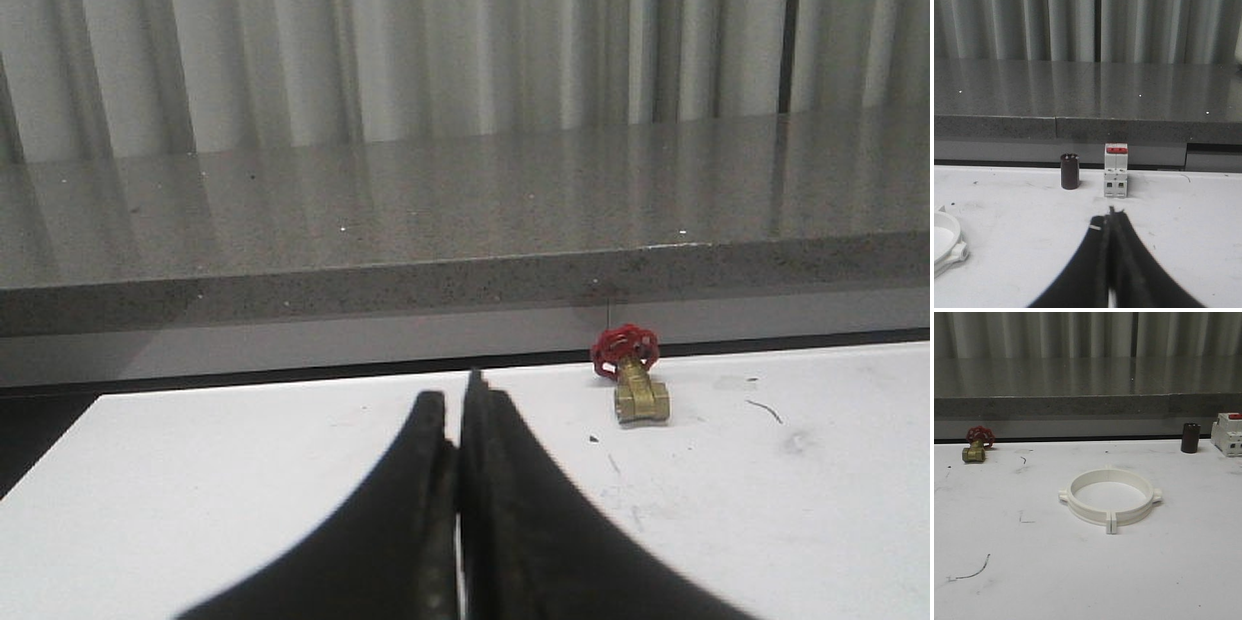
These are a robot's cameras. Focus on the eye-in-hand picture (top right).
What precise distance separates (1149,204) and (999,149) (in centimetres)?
28.9

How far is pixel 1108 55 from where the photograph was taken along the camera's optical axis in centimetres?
113.1

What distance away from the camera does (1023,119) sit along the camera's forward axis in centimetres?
56.3

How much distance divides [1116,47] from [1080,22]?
14.3 cm

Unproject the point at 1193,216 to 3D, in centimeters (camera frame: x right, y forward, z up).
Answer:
(14.7, 45.9, -8.8)

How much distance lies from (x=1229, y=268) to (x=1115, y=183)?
192mm

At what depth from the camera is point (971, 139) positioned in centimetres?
60.4

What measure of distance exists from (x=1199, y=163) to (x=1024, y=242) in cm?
33.4

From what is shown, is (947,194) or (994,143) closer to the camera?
(947,194)

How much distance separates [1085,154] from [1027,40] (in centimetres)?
69.1

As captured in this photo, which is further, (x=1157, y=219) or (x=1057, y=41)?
(x=1057, y=41)

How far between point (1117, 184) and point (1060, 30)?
78.4 centimetres

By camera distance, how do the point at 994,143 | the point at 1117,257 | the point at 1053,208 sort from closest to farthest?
1. the point at 1117,257
2. the point at 1053,208
3. the point at 994,143

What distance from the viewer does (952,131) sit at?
58.8 centimetres

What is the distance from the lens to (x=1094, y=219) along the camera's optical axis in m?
0.110

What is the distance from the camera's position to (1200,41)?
3.553 feet

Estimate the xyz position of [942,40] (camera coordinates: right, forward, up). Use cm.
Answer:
(-51.1, 119.9, 39.9)

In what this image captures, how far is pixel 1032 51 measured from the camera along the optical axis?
1.142 m

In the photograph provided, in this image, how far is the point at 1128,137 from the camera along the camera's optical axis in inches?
22.12

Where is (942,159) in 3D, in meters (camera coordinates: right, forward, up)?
(-0.267, 0.631, -0.010)

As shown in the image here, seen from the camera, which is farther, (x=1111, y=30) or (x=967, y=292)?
(x=1111, y=30)

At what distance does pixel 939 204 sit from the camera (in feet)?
1.653

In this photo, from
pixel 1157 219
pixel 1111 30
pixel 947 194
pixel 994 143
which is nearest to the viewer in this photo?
pixel 1157 219
